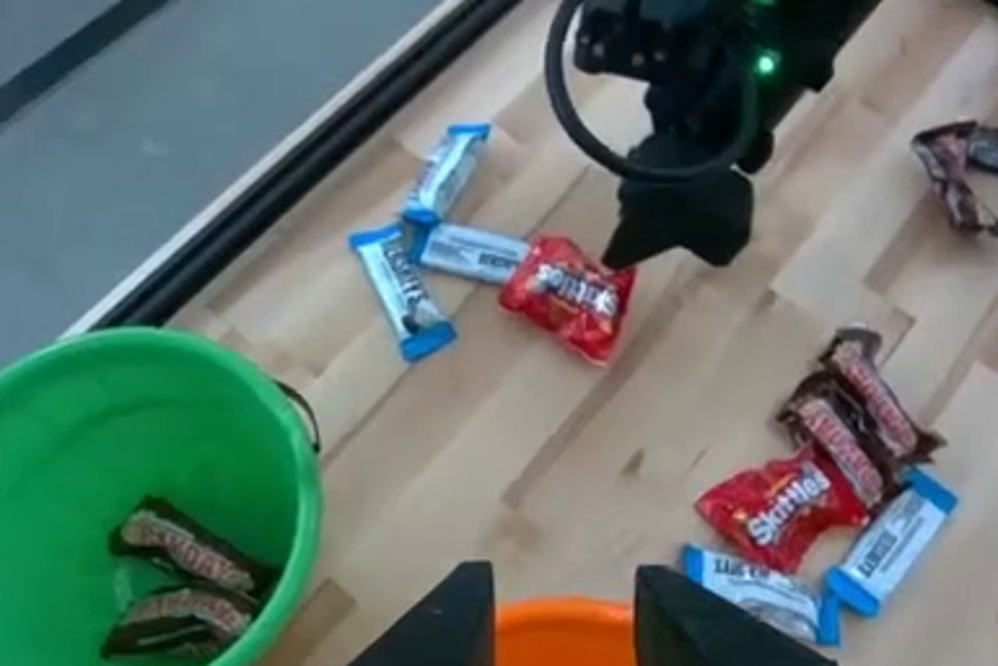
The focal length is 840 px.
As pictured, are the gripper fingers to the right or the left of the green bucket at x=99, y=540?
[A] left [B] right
B
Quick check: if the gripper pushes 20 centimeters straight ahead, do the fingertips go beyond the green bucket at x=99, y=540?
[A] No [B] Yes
A
